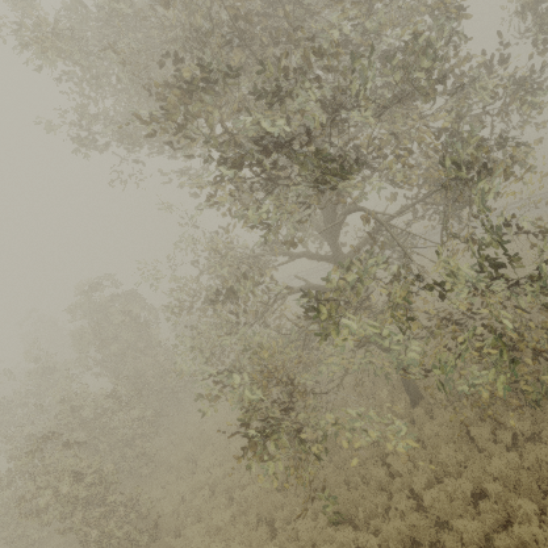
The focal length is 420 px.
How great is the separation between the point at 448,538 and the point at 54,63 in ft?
40.6

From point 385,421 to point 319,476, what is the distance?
3757 mm

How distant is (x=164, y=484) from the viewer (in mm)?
15699

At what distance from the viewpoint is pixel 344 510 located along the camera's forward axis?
10.8m

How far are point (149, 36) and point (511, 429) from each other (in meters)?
13.5

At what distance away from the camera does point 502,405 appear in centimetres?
1147

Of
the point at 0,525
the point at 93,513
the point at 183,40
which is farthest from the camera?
the point at 0,525

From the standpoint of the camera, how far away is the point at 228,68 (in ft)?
17.7

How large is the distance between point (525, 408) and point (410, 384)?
305 centimetres

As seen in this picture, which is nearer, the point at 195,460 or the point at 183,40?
the point at 183,40

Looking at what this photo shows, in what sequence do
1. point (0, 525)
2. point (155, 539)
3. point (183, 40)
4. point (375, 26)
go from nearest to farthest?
point (375, 26) → point (183, 40) → point (155, 539) → point (0, 525)

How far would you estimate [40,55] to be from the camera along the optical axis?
840 centimetres

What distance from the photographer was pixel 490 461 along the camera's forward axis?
10.2 m

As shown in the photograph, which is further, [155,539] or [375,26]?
[155,539]

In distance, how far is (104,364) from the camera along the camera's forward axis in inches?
784

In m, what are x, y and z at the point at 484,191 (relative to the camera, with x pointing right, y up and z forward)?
(3.19, 1.28, 6.34)

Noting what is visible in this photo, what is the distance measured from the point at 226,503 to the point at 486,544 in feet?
23.9

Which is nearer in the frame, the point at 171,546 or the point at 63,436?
the point at 171,546

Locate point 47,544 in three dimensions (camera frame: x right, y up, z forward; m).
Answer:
(-7.51, -8.90, 14.52)

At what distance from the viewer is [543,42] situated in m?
9.65

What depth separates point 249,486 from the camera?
12.6 m

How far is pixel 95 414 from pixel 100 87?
11810mm
